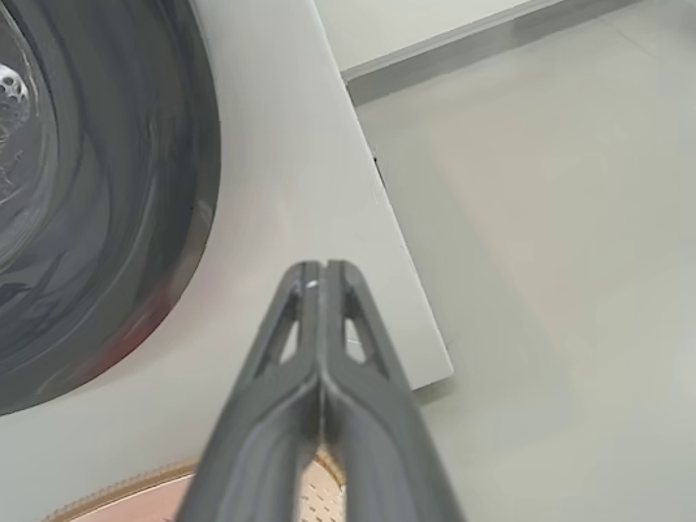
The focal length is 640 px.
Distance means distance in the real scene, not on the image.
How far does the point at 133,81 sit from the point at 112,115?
27mm

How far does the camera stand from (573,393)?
0.58 metres

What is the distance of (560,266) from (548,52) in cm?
49.0

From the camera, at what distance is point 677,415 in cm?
53.2

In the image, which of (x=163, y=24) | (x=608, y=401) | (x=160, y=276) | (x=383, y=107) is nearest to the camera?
(x=163, y=24)

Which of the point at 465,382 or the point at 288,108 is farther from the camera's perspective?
the point at 465,382

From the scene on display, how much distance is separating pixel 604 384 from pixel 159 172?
0.43m

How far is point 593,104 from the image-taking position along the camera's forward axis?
88.8cm

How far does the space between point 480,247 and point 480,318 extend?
0.11 m

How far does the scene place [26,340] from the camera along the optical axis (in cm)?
45.5

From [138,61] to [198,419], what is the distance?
0.34 m

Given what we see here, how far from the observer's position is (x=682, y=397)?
542 millimetres

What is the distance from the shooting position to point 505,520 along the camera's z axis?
0.52 m

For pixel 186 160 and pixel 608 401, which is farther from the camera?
pixel 608 401

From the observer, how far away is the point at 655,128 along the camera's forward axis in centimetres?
80.6

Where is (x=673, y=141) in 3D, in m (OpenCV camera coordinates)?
(0.399, -0.148, 0.777)

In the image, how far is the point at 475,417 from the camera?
1.976 feet

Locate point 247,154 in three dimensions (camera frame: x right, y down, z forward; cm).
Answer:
(-6.7, -7.3, 43.0)

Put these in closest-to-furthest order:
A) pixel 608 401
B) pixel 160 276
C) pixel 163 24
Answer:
1. pixel 163 24
2. pixel 160 276
3. pixel 608 401

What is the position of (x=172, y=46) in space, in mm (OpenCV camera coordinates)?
(-98, -121, 358)

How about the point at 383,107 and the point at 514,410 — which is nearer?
the point at 514,410

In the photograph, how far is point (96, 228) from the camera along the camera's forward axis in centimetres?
41.9

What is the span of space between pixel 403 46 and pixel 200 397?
66.9 centimetres
